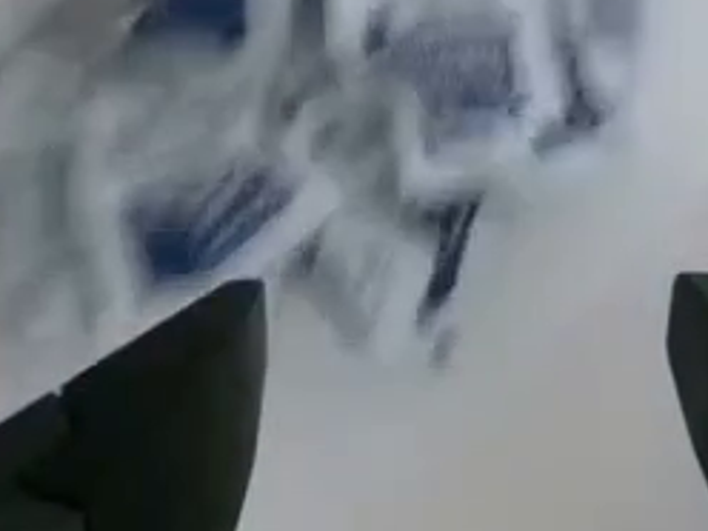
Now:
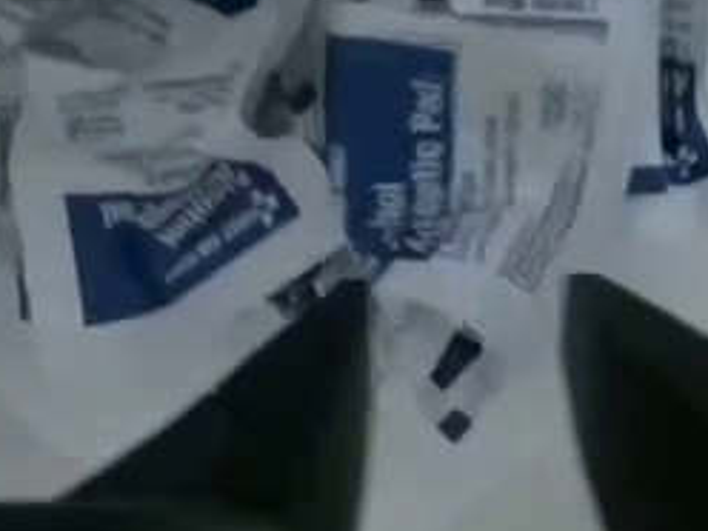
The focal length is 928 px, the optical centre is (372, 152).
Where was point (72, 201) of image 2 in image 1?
[129, 214]
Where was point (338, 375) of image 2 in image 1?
on the gripper
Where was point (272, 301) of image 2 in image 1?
[296, 268]
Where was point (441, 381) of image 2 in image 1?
[439, 313]
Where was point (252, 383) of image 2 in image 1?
on the gripper
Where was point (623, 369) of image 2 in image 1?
on the gripper
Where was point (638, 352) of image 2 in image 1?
on the gripper
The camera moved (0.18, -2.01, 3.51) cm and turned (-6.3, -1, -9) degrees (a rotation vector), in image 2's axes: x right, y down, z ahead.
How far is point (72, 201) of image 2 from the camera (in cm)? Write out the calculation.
Same point in image 1: (129, 214)
Lens distortion: small
With the camera's turn undone = (129, 214) rotated by (6.3, 1, 9) degrees = (147, 75)
Shift in y = 75 - 201 = -126 px
Pixels from centre = 75 - 152 = -77 px
Depth = (focal length * move down - pixels from centre * move ahead) / shift = (928 * (-2.01) - (-77) * 3.51) / (-126) = (-1865.28 - (-270.27)) / (-126) = -1595.01 / (-126) = 12.7 cm
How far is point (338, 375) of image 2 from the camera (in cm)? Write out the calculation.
Same point in image 1: it moves with the camera, so can't triangulate
Depth: about 7.8 cm
